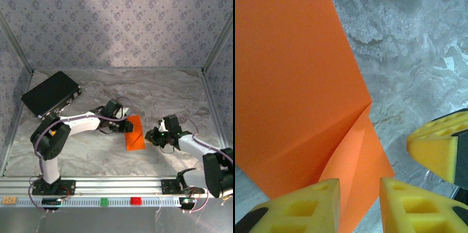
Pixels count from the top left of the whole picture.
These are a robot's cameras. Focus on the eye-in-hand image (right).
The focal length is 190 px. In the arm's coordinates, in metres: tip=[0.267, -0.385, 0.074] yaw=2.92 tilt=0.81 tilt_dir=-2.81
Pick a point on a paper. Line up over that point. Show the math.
Paper: at (286, 87)
Going straight down, the gripper lands at: (306, 162)
Error right in the picture ≈ -0.014 m
Error up in the picture ≈ 0.052 m
Picture right, in the arm's axes = (cos(yaw), sin(yaw)) = (cos(2.92), sin(2.92)) = (-0.976, 0.220)
Picture up, in the arm's axes = (-sin(yaw), cos(yaw)) = (-0.220, -0.976)
Move = error right × picture right + error up × picture up = -0.014 × (-0.976, 0.220) + 0.052 × (-0.220, -0.976) = (0.002, -0.054) m
Target = tip + move = (0.267, -0.385) + (0.002, -0.054) = (0.269, -0.439) m
Distance to move = √(0.002² + (-0.054)²) = 0.054 m
Lined up before moving (within 0.02 m)? 0.054 ≥ 0.02, so no
